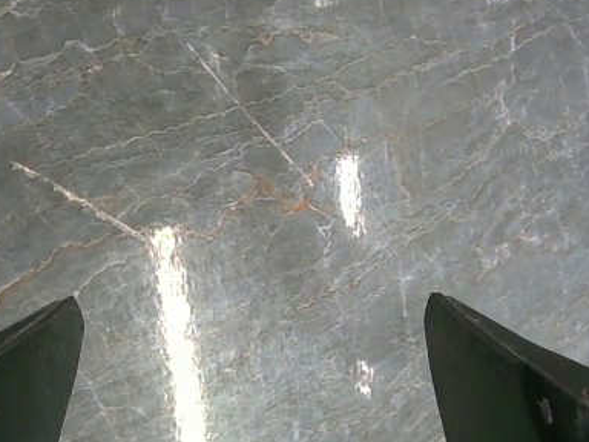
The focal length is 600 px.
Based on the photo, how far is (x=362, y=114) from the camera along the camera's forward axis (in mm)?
322

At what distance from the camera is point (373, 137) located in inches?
12.84

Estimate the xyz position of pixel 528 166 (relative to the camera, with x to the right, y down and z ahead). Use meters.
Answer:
(0.146, -0.034, 0.385)

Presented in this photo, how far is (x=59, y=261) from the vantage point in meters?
0.251

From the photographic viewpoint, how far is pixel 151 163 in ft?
0.879

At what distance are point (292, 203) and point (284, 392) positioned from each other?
98 mm

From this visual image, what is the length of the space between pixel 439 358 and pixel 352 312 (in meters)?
0.190

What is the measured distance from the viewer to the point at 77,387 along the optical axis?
0.258 meters

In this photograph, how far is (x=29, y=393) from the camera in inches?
4.45

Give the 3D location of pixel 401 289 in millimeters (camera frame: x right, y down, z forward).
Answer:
(60, 39, 343)

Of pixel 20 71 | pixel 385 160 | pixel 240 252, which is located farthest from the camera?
pixel 385 160

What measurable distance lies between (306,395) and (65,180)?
164mm

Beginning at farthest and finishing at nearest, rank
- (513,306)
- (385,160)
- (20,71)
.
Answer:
(513,306), (385,160), (20,71)

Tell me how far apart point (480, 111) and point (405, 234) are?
0.089 meters

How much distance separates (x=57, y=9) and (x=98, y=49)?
0.073 ft

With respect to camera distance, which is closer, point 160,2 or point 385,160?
point 160,2

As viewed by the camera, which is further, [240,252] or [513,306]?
[513,306]

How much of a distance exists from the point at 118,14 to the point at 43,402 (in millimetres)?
188

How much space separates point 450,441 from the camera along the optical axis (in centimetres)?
13.1

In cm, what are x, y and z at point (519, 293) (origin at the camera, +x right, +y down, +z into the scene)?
(14.3, 4.7, 39.0)

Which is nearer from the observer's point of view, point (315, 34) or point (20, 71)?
point (20, 71)

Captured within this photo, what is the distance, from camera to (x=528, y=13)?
376 mm

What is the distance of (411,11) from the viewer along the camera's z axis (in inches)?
13.09
